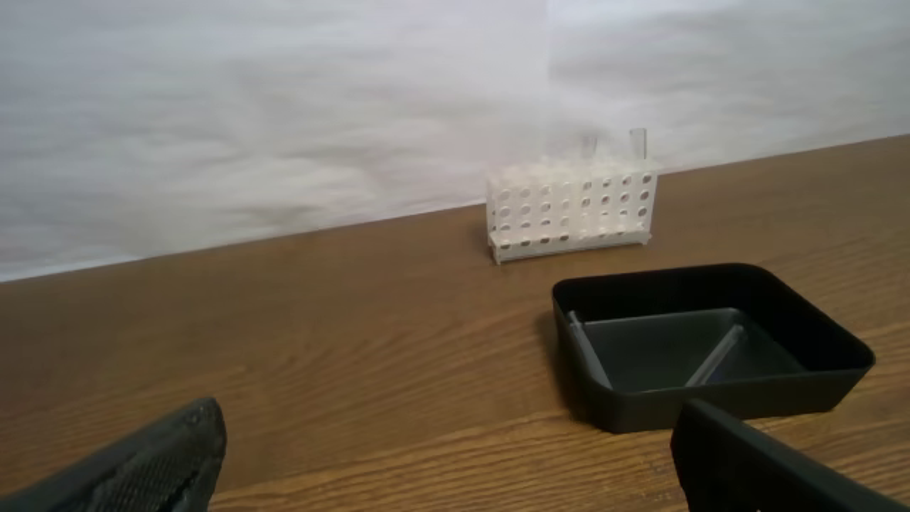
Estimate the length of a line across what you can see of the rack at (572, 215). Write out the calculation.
True size ≈ 18.6 cm
Edge pixels: (486, 208), (656, 183)
Size in pixels = √((656 − 486)² + (208 − 183)²) = 172 px
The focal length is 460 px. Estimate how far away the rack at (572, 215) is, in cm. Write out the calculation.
Distance = focal length × true size ÷ size in pixels = 460 × 18.6 ÷ 172 = 49.7 cm
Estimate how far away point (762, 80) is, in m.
0.674
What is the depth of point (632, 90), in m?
0.635
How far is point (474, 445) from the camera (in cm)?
30.6
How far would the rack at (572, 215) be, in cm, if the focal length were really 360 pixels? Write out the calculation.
Distance = focal length × true size ÷ size in pixels = 360 × 18.6 ÷ 172 = 38.9 cm
